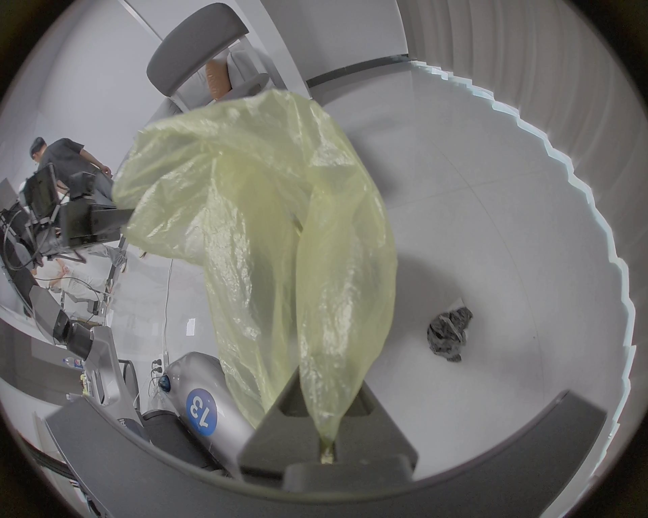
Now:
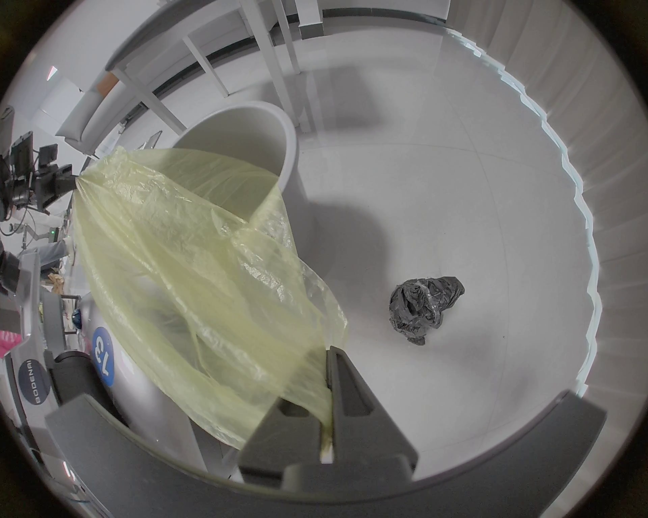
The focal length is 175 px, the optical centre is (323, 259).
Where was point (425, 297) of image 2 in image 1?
[448, 326]
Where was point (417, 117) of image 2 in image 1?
[415, 173]
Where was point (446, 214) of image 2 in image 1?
[457, 252]
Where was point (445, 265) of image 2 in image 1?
[466, 293]
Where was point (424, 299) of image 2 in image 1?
[447, 327]
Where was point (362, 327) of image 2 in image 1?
[409, 358]
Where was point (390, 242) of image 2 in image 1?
[417, 287]
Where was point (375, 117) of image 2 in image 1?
[382, 185]
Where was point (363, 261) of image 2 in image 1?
[400, 306]
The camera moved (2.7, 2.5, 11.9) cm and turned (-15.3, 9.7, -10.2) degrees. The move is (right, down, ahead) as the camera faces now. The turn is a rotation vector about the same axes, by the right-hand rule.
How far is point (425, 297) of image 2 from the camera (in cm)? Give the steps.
Match in image 1: (448, 326)
Lens distortion: too large to triangulate
Depth ≈ 18.8 cm
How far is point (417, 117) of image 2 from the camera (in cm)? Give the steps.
Match in image 1: (415, 173)
Lens distortion: too large to triangulate
Depth ≈ 38.4 cm
